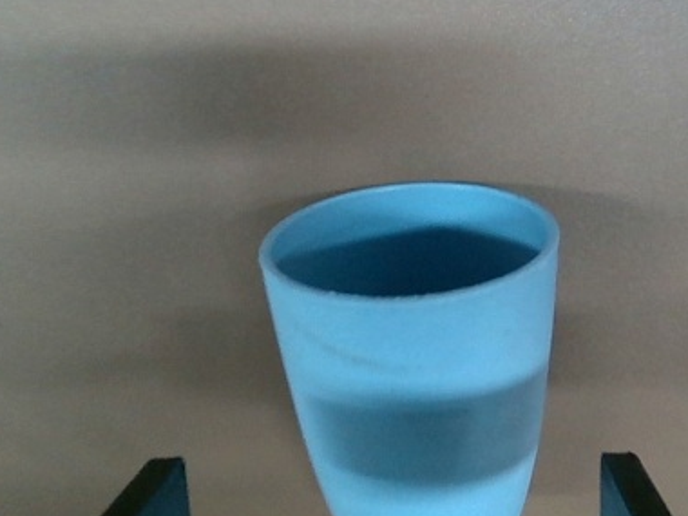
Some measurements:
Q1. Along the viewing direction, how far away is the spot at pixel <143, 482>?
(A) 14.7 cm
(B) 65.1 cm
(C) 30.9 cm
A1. A

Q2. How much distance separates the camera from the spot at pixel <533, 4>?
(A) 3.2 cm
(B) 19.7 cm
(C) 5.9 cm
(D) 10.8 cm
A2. B

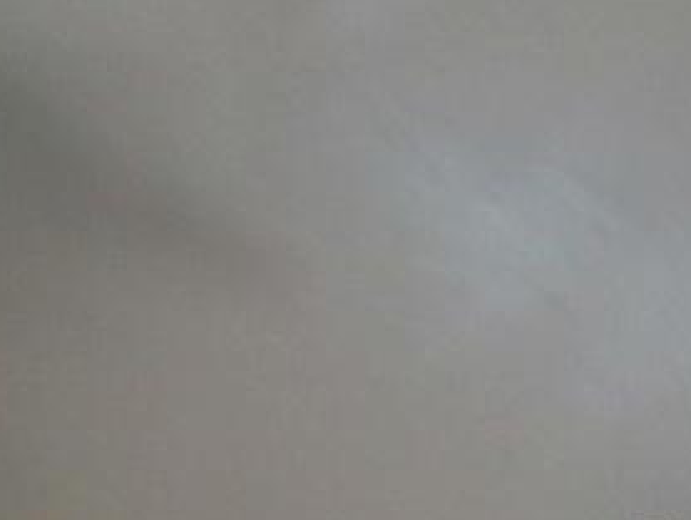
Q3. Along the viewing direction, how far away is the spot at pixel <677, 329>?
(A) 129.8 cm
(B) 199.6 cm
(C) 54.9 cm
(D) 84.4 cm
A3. C

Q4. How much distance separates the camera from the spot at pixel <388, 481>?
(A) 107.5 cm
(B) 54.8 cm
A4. B

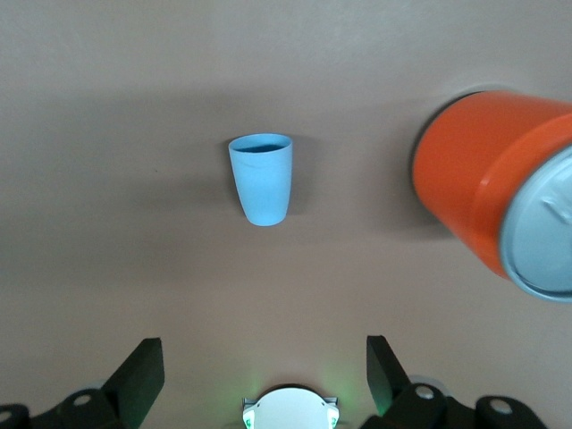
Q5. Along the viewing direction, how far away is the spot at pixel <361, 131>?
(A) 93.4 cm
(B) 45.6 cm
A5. B

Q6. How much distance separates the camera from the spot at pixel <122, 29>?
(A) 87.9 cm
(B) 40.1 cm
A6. B

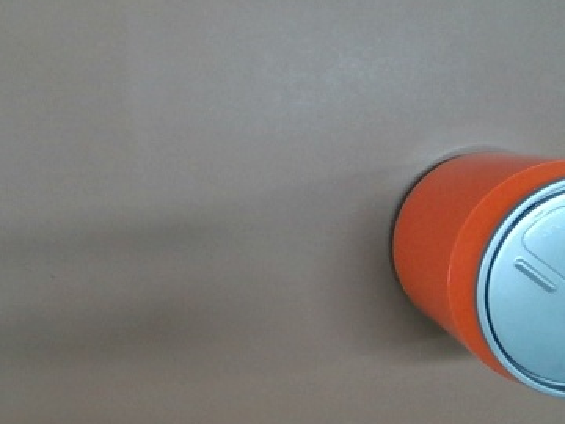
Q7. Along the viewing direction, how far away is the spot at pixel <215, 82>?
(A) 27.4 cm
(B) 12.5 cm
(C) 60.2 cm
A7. C

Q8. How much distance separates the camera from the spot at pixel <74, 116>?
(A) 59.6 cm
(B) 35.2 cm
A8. A

